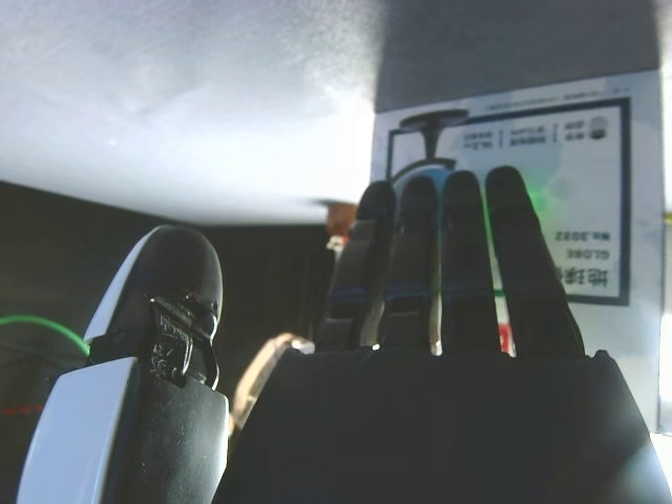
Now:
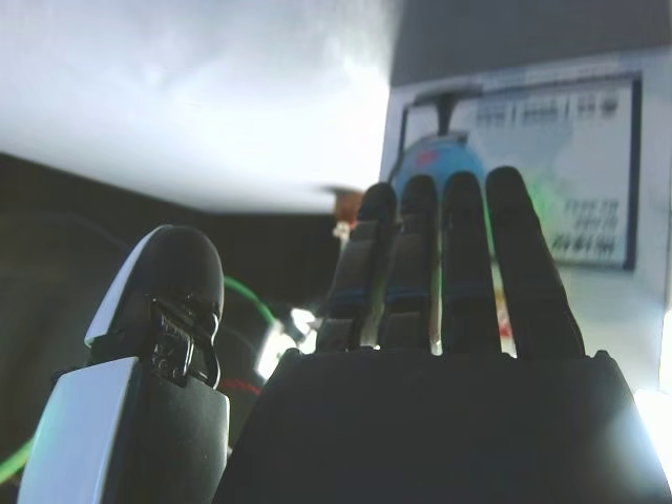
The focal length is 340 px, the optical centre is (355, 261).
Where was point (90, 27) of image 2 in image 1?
[64, 61]
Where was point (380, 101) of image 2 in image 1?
[365, 125]
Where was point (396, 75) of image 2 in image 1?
[380, 99]
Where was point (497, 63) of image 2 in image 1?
[482, 88]
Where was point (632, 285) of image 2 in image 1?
[626, 320]
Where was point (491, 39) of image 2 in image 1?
[475, 66]
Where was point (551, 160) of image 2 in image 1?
[540, 189]
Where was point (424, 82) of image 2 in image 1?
[409, 108]
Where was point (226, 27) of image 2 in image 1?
[203, 59]
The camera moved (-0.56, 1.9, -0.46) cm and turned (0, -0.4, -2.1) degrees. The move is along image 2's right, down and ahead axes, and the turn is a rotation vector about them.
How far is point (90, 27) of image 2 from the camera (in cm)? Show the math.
Same point in image 1: (64, 61)
Lens distortion: too large to triangulate
Depth by eye: about 21.6 cm
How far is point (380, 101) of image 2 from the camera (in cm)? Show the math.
Same point in image 1: (365, 125)
Lens distortion: small
With the camera's turn undone = (365, 125) rotated by (0, 0.4, 2.1) degrees = (372, 125)
Parallax in y = 125 - 101 = 24 px
Pixels from centre = 125 - 261 = -136 px
Depth = (focal length * move down - pixels from centre * move ahead) / parallax = (340 * 1.9 - (-136) * (-0.46)) / 24 = (646 - 62.56) / 24 = 583.44 / 24 = 24.3 cm
